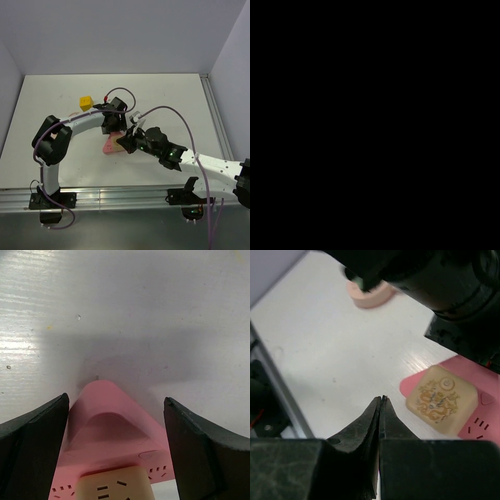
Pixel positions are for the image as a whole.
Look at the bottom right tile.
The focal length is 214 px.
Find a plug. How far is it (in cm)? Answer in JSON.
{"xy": [442, 399], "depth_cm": 21.2}
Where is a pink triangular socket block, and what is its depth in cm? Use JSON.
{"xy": [488, 423], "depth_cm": 24.0}
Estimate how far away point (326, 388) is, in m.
0.39
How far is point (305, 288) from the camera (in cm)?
52.9
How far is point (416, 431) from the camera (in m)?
0.30
